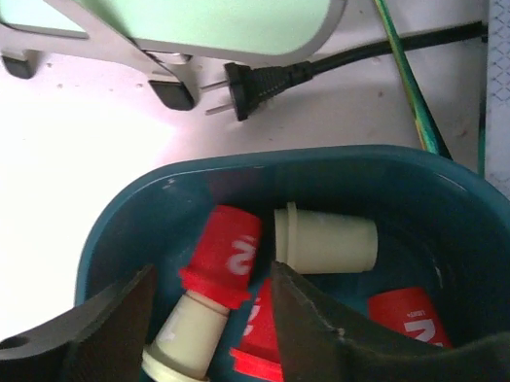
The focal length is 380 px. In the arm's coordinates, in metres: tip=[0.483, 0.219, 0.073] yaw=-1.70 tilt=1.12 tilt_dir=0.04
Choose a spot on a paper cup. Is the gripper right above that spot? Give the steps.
Paper cup: at (316, 241)
Where the gripper would land: (218, 280)
Offset right in the picture ≈ 0.043 m
Offset up in the picture ≈ 0.015 m
Picture right, in the arm's axes = (cos(yaw), sin(yaw)) = (cos(-1.70), sin(-1.70)) = (-0.129, -0.992)
Picture up, in the arm's axes = (-sin(yaw), cos(yaw)) = (0.992, -0.129)
Move = offset right × picture right + offset up × picture up = 0.043 × (-0.129, -0.992) + 0.015 × (0.992, -0.129) = (0.009, -0.045) m
New position = tip + move = (0.483, 0.219) + (0.009, -0.045) = (0.492, 0.174) m
Distance to move = √(0.009² + (-0.045)²) = 0.046 m
Lined up (within 0.02 m)? 0.046 ≥ 0.02, so no
